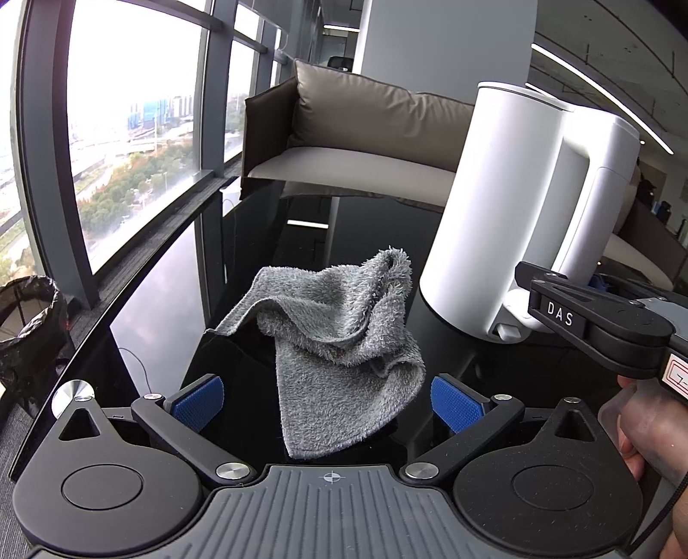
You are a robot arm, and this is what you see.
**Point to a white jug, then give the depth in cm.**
(486, 207), 23.8 centimetres

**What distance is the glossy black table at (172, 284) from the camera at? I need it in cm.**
roughly 31.2 centimetres

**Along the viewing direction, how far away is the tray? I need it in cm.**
I don't see any tray in this image.

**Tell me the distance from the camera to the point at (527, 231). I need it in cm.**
roughly 22.1 centimetres

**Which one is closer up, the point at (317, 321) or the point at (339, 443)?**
the point at (339, 443)

